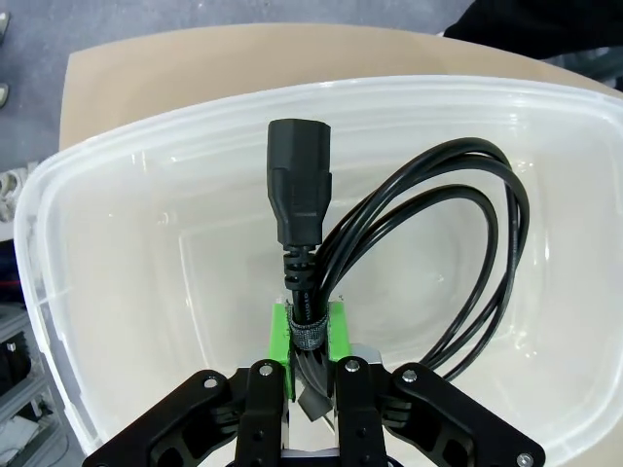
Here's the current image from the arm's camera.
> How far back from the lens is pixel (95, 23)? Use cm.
About 101.8 cm from the camera.
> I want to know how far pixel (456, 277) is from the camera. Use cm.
That's 24.1 cm.
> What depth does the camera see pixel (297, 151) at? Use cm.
Roughly 11.4 cm.
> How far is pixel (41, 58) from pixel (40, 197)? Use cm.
It comes to 155.0 cm.
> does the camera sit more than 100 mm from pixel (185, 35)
Yes
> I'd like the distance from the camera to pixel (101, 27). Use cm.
The camera is 102.2 cm from pixel (101, 27).
